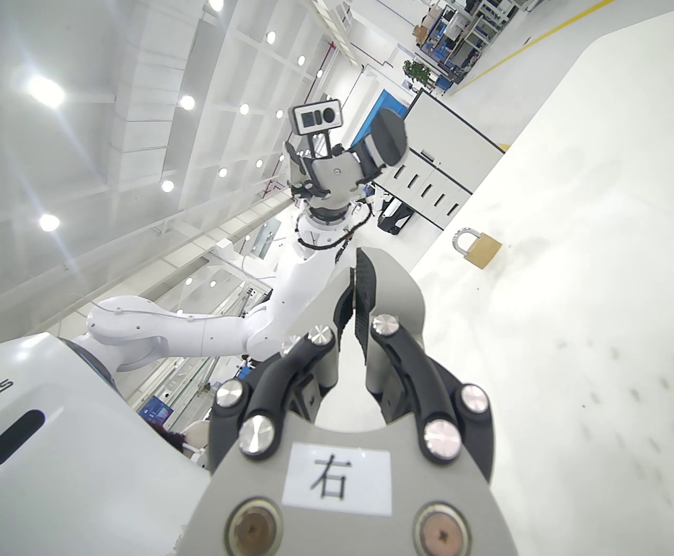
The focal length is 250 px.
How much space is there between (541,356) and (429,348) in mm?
172

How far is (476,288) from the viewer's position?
13.13 inches

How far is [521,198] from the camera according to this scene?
13.60 inches

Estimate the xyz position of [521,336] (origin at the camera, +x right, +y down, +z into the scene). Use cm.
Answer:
(17.7, 7.5, 23.1)

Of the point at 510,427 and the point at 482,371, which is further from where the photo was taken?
the point at 482,371

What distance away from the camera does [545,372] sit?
7.53 inches

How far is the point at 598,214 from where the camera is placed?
21.8cm

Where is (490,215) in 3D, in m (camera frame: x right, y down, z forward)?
(0.249, -0.069, 0.400)

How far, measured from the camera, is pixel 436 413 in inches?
2.53

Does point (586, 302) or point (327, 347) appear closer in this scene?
point (327, 347)

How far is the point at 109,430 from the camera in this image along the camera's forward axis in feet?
0.897

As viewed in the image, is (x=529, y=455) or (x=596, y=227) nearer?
(x=529, y=455)

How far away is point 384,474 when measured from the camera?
0.182 ft

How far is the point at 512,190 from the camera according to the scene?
376 mm

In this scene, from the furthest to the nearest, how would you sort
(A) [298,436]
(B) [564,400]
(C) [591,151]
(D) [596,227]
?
(C) [591,151] → (D) [596,227] → (B) [564,400] → (A) [298,436]

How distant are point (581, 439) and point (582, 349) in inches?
2.51

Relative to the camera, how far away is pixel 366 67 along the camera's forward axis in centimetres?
522.2

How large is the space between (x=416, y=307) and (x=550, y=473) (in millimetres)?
175

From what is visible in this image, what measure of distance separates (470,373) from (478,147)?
1559mm

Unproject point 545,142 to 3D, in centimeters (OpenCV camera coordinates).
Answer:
(30.7, -16.7, 35.3)

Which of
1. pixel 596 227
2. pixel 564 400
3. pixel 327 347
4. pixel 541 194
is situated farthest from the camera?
pixel 541 194

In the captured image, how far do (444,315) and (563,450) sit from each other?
0.228 meters

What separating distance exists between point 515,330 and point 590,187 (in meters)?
0.166
